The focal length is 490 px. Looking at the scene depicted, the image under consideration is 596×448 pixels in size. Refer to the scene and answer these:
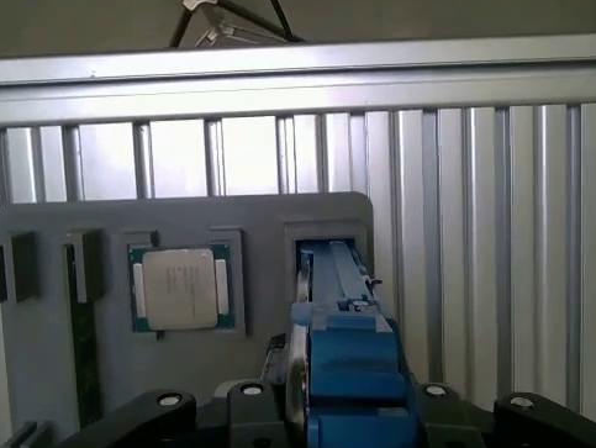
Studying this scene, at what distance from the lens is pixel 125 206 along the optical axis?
0.261 metres

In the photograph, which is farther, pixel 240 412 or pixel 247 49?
pixel 247 49

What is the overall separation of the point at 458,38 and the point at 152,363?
0.798ft

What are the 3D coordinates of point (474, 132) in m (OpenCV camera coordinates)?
(0.097, -0.050, 0.269)

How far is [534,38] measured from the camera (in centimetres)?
26.2

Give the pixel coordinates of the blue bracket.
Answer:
[349,404]

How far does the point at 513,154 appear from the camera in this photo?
10.64 inches

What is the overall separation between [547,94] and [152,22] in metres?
0.972

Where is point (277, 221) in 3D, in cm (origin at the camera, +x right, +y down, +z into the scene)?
(-1.1, -0.1, 26.3)

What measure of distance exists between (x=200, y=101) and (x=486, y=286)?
189 mm

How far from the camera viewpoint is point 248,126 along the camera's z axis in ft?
0.872

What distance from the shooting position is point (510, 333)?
0.911 ft

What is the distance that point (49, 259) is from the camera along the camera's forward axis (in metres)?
0.259

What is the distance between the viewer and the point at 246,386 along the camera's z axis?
0.392 ft

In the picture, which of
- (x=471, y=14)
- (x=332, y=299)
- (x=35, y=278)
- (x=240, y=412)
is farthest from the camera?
(x=471, y=14)

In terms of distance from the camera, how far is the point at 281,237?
0.863 feet

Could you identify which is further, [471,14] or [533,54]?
[471,14]

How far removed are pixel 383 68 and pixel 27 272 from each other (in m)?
0.217
